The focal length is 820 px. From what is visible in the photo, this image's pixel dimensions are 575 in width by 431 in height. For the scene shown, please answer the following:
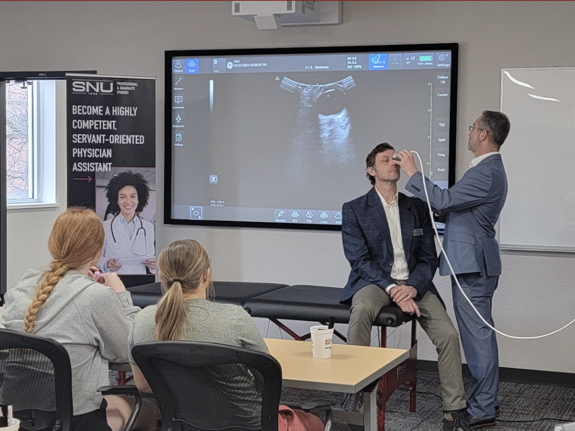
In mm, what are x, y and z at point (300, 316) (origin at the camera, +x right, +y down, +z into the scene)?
(71, 545, 4430)

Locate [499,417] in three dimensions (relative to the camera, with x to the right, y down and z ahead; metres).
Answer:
(1.12, 1.07, 4.39)

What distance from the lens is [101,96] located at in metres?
5.46

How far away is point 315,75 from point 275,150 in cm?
57

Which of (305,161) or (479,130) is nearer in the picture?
(479,130)

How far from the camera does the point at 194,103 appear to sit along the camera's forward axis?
5772 mm

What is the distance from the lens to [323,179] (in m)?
5.53

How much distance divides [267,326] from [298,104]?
60.9 inches

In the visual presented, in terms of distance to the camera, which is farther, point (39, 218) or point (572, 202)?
point (39, 218)

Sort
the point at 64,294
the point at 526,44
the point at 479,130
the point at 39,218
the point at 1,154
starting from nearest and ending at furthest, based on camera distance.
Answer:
the point at 64,294 → the point at 479,130 → the point at 526,44 → the point at 1,154 → the point at 39,218

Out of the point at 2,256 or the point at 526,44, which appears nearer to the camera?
the point at 526,44

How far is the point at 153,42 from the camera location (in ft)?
19.2

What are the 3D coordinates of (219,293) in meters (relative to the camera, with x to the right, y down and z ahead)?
(-0.39, 0.45, 4.78)

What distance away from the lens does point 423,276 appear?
4.34 m

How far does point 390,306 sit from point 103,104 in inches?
95.8

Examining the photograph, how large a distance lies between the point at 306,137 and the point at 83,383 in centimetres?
324

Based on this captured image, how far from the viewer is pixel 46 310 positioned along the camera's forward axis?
2566mm

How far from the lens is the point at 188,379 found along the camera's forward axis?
224 centimetres

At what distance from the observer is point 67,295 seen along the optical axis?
8.41 feet

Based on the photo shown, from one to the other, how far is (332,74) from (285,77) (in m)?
0.33

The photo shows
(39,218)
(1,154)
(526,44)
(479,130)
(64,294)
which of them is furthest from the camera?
(39,218)

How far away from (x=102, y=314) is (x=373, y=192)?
7.21 feet

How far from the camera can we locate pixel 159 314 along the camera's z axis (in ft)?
7.86
